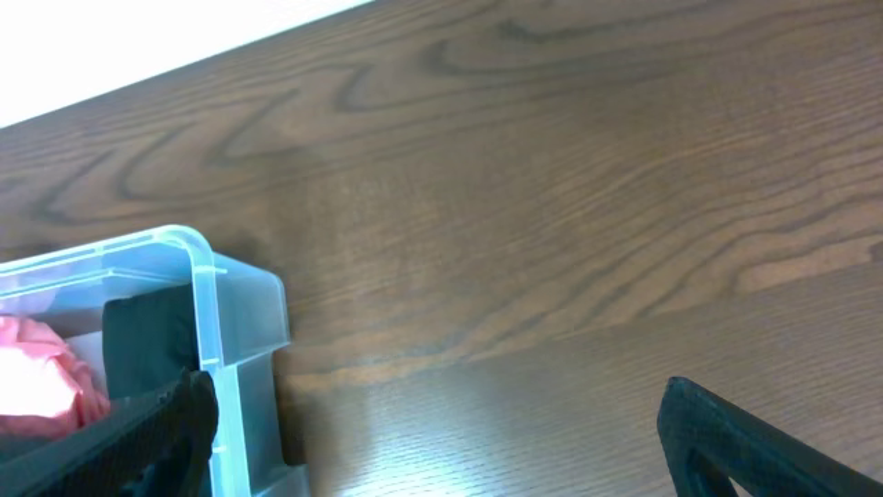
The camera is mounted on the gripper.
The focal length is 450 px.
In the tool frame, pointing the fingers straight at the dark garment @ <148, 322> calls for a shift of 9.3 inches to the left and 5.3 inches down.
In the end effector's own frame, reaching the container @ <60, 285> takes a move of 11.1 inches to the left, 3.6 inches down and 8.4 inches forward.
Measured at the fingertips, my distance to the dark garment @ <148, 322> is 14.0 inches.
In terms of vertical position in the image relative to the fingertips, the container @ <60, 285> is further up.
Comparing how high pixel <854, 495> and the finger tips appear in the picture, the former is lower.
